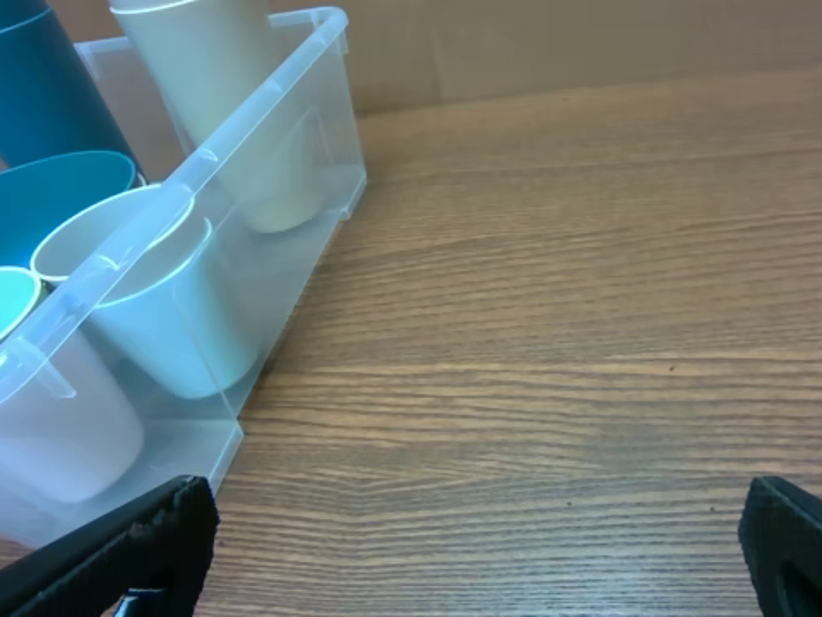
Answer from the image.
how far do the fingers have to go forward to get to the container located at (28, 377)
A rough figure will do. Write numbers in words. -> Seven centimetres
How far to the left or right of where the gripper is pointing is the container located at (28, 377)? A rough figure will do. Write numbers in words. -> Fourteen centimetres to the left
